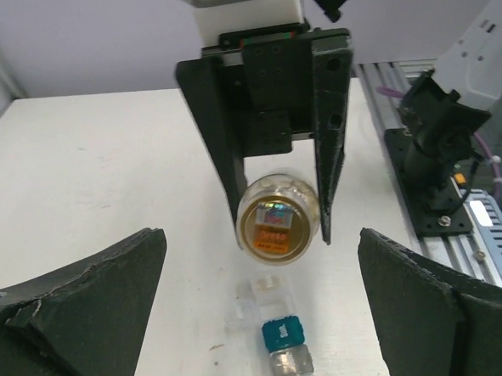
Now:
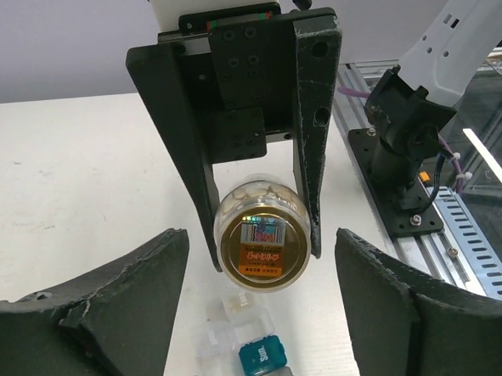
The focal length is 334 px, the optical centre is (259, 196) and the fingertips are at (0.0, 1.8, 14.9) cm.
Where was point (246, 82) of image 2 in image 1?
[275, 90]
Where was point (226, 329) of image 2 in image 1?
[252, 307]
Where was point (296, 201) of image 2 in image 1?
[308, 193]
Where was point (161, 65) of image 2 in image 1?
[201, 76]
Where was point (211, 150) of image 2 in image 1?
[244, 146]
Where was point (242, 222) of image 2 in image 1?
[257, 207]
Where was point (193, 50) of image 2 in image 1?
[229, 62]
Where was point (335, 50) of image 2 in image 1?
[347, 65]
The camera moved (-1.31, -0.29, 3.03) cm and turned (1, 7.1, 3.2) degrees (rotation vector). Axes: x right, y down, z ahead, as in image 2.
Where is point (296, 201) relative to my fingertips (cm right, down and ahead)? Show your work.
Same point in image 1: (308, 193)
Lens distortion: small
With the camera's turn undone = (308, 193) rotated by (-1, -7.1, -3.2) degrees = (266, 197)
Disparity in x = 266 − 296 = -30 px
Pixels from centre = 266 − 259 = 7 px
Depth = (focal length × move right − pixels from centre × move ahead) / disparity = (334 × (-1.31) − 7 × 3.03) / (-30) = (-437.54 − 21.21) / (-30) = -458.75 / (-30) = 15.3 cm
Right of the camera = (x − centre x) × depth / focal length = (296 − 259) × 15.3 / 334 = 1.7 cm
Down from the camera = (y − centre y) × depth / focal length = (201 − 196) × 15.3 / 334 = 0.2 cm
From the fingertips = (right, down, depth) − fingertips = (1.7, 0.2, 15.3) − (0.0, 1.8, 14.9) = (1.7, -1.6, 0.4) cm
Would closing now pinch that exact spot? maybe
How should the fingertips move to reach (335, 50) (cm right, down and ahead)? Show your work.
Same point in image 1: (347, 65)
Lens distortion: small
With the camera's turn undone = (347, 65) rotated by (-1, -7.1, -3.2) degrees = (297, 71)
Disparity in x = 297 − 335 = -38 px
Pixels from centre = 297 − 259 = 38 px
Depth = (focal length × move right − pixels from centre × move ahead) / disparity = (334 × (-1.31) − 38 × 3.03) / (-38) = (-437.54 − 115.14) / (-38) = -552.68 / (-38) = 14.5 cm
Right of the camera = (x − centre x) × depth / focal length = (335 − 259) × 14.5 / 334 = 3.3 cm
Down from the camera = (y − centre y) × depth / focal length = (50 − 196) × 14.5 / 334 = -6.3 cm
From the fingertips = (right, down, depth) − fingertips = (3.3, -6.3, 14.5) − (0.0, 1.8, 14.9) = (3.3, -8.1, -0.4) cm
Would closing now pinch that exact spot? no
